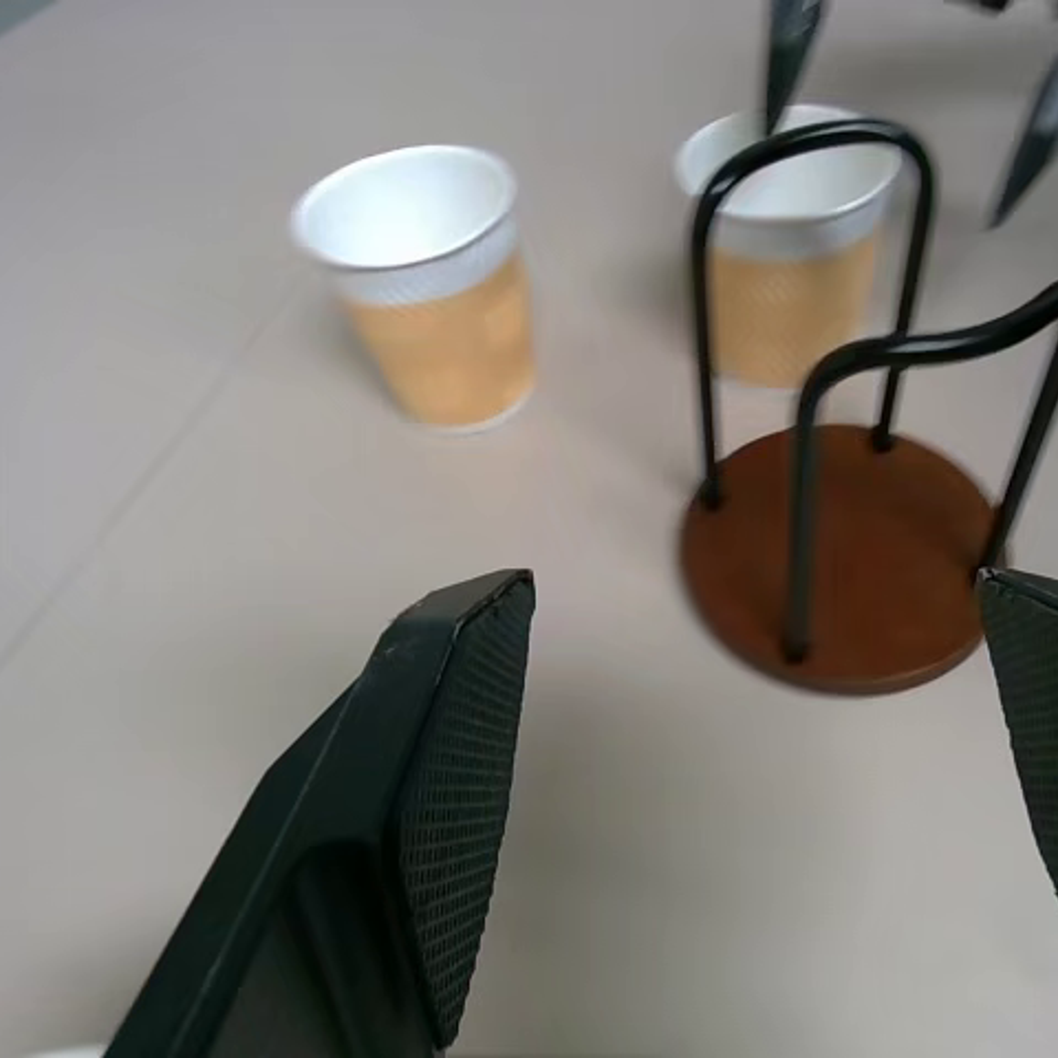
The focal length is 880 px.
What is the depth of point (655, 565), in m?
0.294
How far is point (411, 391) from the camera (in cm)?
32.7
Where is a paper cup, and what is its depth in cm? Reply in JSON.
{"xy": [413, 232], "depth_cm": 32.7}
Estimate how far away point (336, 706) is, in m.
0.070
